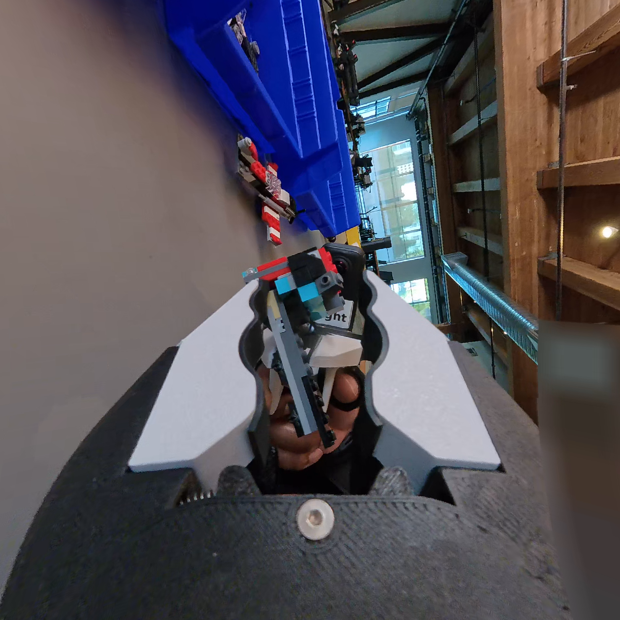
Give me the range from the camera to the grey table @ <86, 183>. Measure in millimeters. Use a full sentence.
The grey table @ <86, 183> appears at a camera distance of 158 mm.
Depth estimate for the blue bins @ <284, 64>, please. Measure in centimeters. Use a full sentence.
The camera is separated from the blue bins @ <284, 64> by 42.2 cm.
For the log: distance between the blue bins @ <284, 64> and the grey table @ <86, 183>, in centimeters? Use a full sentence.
The vector from the blue bins @ <284, 64> to the grey table @ <86, 183> has a length of 38.5 cm.
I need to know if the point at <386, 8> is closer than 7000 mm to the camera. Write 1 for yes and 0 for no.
1
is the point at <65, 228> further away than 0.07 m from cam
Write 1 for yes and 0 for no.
1
